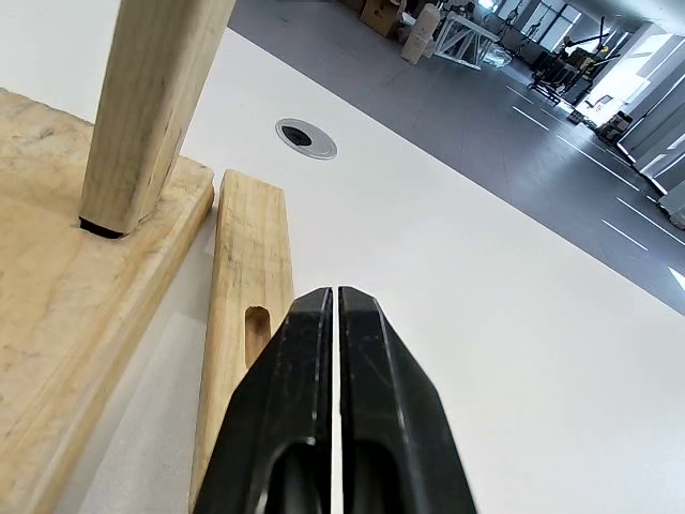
Input: Order the spot at pixel 178,41 and the spot at pixel 21,490 by distance to the camera: which is closest? Format: JSON
Output: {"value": "spot at pixel 21,490"}
Input: Depth reading at the spot at pixel 126,103? Measure in cm. Format: JSON
Output: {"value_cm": 10.8}
Input: Distance of the spot at pixel 254,63 from the lens? Measure in cm. Format: JSON
Output: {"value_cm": 35.9}
Input: i need the depth for the spot at pixel 343,170
Measure in cm. Format: JSON
Output: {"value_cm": 29.5}
Input: In this image, which is closer: the spot at pixel 516,215 or the spot at pixel 193,477? Format: JSON
Output: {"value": "spot at pixel 193,477"}
Input: Let me check the distance from the spot at pixel 343,170 to the spot at pixel 193,477. Measure in cm. Format: JSON
Output: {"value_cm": 25.3}
